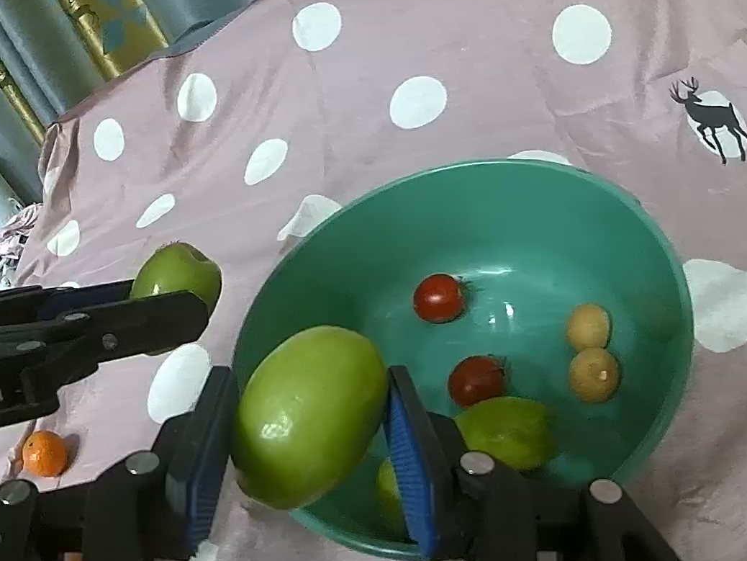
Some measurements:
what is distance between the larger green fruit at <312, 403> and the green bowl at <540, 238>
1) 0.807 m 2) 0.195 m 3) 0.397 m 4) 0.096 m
2)
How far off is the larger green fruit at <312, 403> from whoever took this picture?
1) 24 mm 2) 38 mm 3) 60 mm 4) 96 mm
4)
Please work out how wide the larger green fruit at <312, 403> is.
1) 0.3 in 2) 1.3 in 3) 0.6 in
2)
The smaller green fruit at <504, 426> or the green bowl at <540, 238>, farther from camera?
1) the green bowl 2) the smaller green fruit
1)
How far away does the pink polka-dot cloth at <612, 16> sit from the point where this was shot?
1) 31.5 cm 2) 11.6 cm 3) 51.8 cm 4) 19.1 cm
1)
